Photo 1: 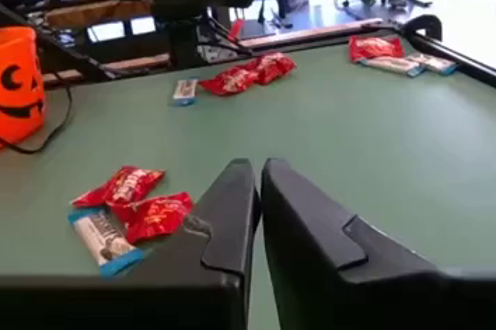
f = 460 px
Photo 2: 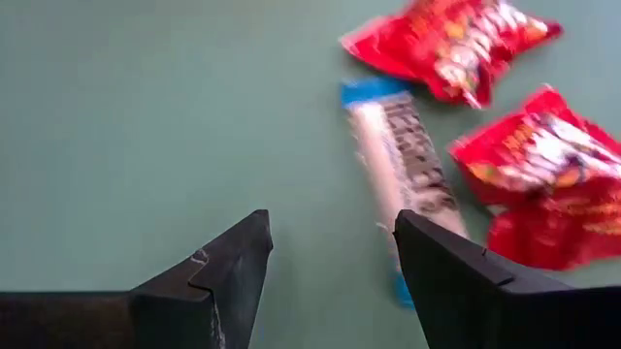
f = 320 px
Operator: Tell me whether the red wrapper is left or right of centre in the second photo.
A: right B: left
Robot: A
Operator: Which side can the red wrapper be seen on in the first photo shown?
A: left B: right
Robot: A
